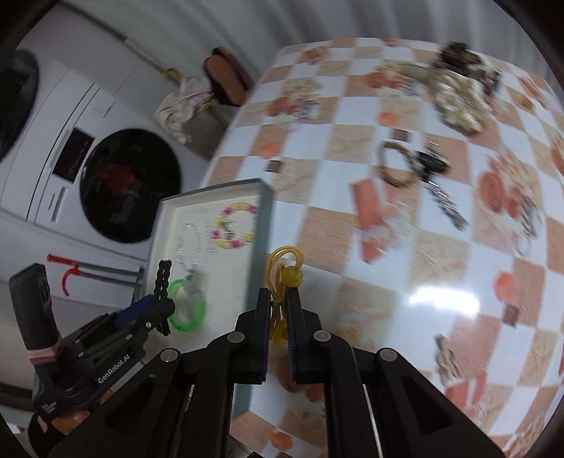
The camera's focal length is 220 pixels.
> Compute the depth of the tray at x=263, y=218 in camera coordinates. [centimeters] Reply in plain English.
Seen from the camera, the tray at x=263, y=218 lies at a depth of 25.2 centimeters.
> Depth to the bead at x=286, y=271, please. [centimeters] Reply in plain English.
Looking through the camera, the bead at x=286, y=271 is about 13.2 centimeters away.
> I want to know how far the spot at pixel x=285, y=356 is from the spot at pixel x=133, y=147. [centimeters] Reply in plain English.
The distance from the spot at pixel x=285, y=356 to the spot at pixel x=133, y=147 is 92.7 centimeters.
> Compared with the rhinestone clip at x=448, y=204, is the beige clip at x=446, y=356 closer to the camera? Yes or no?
Yes
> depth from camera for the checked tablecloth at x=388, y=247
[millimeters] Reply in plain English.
The checked tablecloth at x=388, y=247 is at a depth of 198 millimeters.
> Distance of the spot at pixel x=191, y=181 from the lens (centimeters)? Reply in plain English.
The distance from the camera to the spot at pixel x=191, y=181 is 101.0 centimeters.
